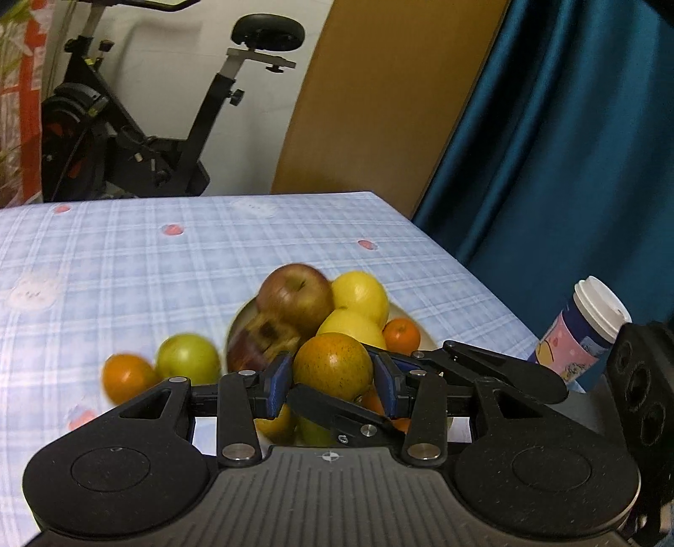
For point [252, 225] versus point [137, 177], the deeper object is point [137, 177].
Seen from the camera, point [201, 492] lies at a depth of 47 mm.
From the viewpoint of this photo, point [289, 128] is 551 mm away.
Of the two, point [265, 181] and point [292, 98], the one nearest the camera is point [292, 98].
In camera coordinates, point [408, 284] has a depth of 407 mm.
